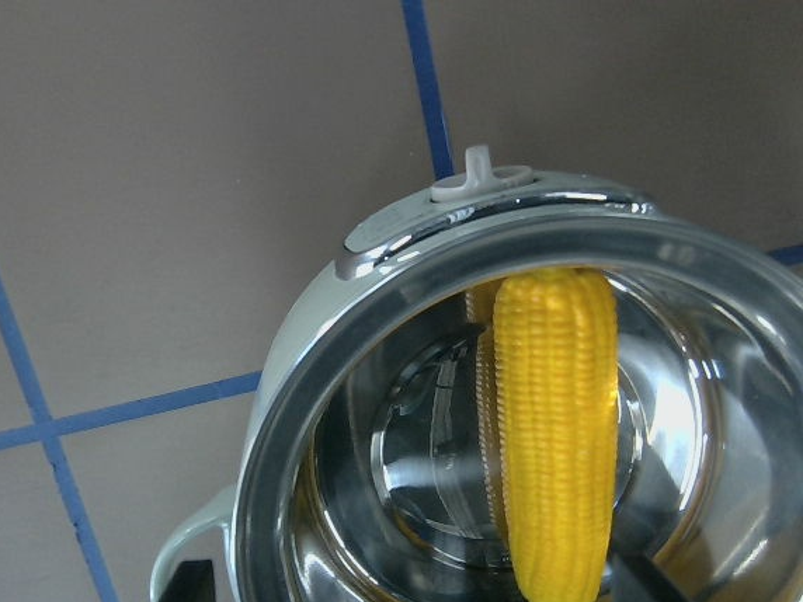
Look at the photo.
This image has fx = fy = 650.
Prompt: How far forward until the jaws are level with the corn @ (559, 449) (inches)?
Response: about 3.8 inches

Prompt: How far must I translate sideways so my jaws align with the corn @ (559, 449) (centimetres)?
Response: right by 6.7 centimetres

